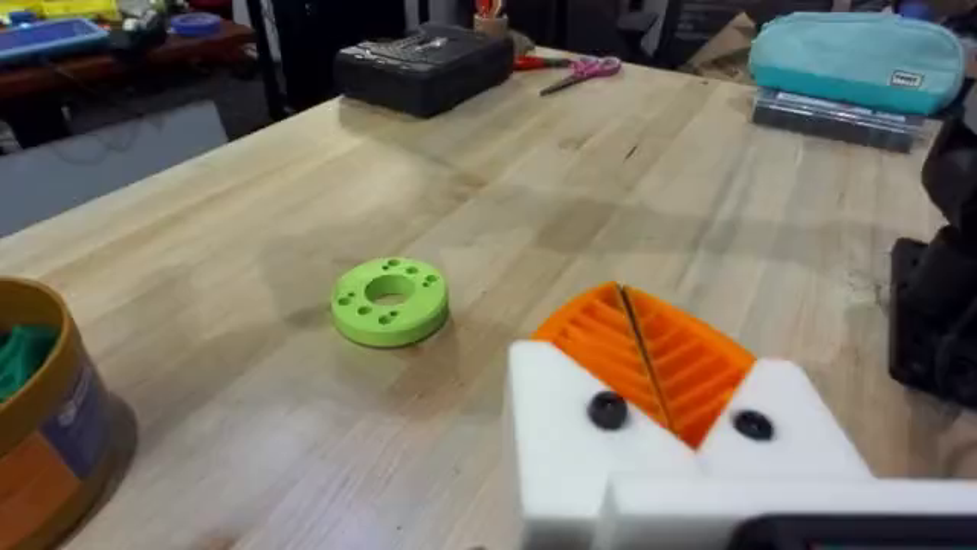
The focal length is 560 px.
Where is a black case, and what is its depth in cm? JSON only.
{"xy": [415, 75], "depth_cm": 70.8}
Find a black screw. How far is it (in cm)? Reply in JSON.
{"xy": [608, 422], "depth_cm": 10.8}
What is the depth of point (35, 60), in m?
1.178
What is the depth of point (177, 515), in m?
0.299
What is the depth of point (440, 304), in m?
0.413
